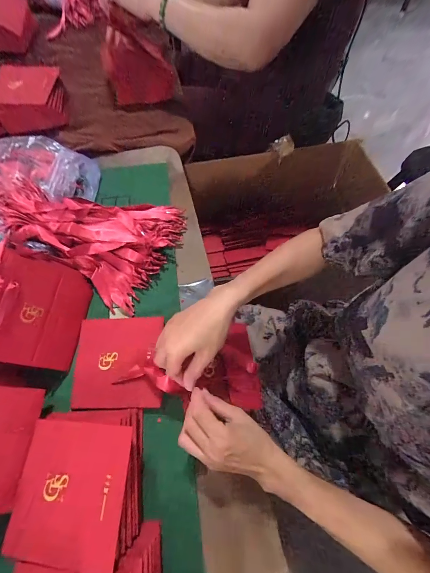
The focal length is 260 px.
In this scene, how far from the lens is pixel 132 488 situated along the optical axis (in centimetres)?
31.5

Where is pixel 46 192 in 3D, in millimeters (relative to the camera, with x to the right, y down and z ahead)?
(-326, -180, 495)

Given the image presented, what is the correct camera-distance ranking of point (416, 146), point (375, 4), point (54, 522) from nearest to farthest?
point (54, 522), point (375, 4), point (416, 146)

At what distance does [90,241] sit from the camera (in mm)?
468

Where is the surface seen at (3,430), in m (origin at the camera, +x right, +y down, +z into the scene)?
(-0.272, 0.185, 0.318)

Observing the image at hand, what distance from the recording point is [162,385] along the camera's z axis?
355mm

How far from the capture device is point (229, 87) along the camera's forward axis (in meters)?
0.70

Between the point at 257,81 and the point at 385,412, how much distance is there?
0.73 metres

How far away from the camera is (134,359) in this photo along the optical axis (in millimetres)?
412

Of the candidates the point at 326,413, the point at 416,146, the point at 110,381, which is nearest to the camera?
the point at 110,381

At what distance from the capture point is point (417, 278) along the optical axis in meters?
0.28

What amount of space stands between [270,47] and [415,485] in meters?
0.84

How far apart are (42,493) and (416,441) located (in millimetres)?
413

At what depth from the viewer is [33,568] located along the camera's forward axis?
0.28 meters

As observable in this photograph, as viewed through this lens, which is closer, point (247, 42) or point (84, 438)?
point (84, 438)

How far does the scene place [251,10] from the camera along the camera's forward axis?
18.76 inches

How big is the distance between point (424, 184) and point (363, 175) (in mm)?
661

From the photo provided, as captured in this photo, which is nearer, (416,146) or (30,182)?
(30,182)

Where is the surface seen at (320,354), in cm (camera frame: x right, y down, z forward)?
(19.5, 12.7, 49.9)

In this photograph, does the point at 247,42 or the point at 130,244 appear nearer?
the point at 130,244

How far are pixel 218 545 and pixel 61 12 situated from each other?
141.8 centimetres

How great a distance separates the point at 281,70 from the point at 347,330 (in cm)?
62.8

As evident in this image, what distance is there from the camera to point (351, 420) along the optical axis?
421 mm
